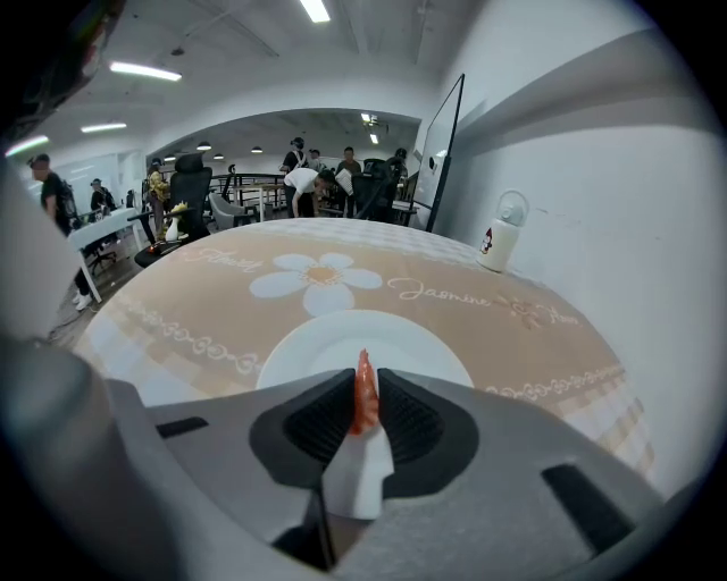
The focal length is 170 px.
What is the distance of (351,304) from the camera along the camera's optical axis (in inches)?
7.80

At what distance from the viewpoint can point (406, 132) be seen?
380.4 centimetres

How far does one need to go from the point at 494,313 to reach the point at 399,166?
1.220 metres

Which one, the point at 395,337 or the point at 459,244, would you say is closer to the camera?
the point at 395,337

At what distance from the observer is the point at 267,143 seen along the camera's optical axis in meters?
4.055

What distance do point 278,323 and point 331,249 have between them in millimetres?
224

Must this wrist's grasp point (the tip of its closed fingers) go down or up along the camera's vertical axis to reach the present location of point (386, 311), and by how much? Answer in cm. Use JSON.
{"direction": "up", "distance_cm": 2.6}

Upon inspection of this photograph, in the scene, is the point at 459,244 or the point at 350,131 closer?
the point at 459,244

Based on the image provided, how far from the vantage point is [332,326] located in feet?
0.506

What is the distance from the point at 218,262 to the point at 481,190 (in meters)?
1.396

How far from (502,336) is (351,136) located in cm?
601.3

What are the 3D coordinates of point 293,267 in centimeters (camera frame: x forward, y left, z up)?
(25.6, 11.1, 3.3)

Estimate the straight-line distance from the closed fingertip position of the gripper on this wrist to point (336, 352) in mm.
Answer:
32

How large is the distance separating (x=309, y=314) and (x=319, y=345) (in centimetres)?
4.6

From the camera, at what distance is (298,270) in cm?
24.9

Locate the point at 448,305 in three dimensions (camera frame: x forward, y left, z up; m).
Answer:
(0.224, -0.115, -0.024)

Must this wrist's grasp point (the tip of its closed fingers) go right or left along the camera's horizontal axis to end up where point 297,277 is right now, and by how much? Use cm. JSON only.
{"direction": "left", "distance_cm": 8.8}

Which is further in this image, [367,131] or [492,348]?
[367,131]

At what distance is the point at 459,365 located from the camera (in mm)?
129

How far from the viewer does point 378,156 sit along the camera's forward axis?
429.9 cm

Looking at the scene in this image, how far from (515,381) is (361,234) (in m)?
0.465

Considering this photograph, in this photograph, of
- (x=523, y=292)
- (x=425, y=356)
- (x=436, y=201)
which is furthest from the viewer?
(x=436, y=201)

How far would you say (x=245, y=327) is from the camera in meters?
0.141

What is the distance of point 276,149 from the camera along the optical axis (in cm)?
419.6

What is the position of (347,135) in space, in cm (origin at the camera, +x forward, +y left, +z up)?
(406.9, 53.0, 452.1)

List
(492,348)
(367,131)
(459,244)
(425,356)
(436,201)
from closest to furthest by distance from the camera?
(425,356)
(492,348)
(459,244)
(436,201)
(367,131)

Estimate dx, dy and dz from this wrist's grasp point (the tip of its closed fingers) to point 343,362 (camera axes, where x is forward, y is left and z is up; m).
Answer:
(0.021, 0.010, -0.005)
